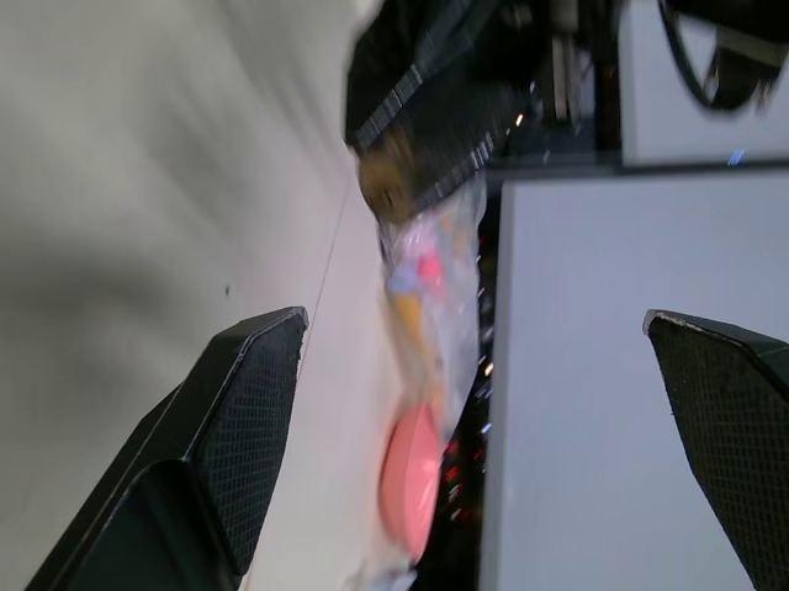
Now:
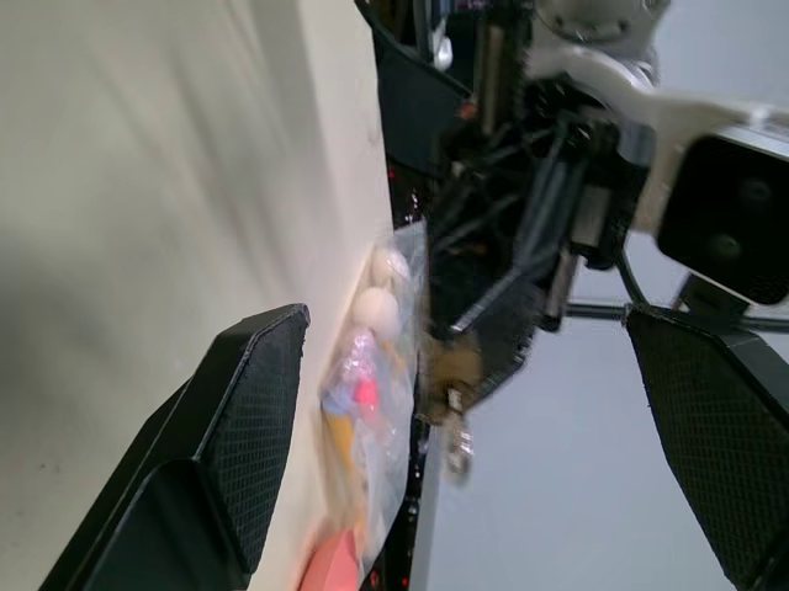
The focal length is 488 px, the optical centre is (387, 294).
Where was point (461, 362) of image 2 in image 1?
moved
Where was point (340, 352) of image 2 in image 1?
[400, 229]
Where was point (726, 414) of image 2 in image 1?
on the gripper
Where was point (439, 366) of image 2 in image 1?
moved
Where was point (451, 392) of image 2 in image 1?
moved
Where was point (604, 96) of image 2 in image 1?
out of view
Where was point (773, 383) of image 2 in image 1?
on the gripper
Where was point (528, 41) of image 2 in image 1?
out of view
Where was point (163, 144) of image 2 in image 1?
out of view
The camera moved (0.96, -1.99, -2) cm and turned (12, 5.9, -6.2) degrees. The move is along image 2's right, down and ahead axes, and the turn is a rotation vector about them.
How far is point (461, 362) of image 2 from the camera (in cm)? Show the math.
Match in image 1: it moved, so can't triangulate
Depth ~ 9.4 cm
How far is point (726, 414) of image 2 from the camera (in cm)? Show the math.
Match in image 1: it moves with the camera, so can't triangulate
Depth ~ 7.1 cm
